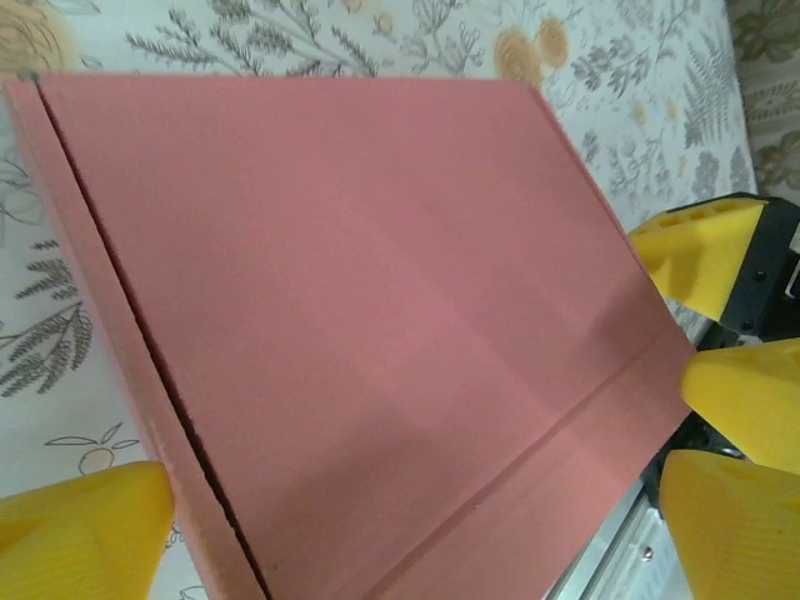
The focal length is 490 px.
**Question:** Going 0.88 inches along the direction the fingers point: short of the thin cardboard paper box @ (398, 349) still? (Y/N)
**Answer:** Y

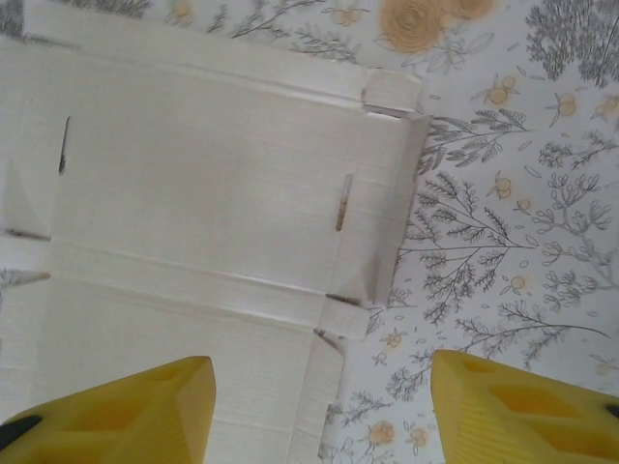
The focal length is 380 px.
**Question:** Going 14 inches along the direction the fingers point: short of the thin cardboard paper box @ (190, 221) still? (Y/N)
**Answer:** N

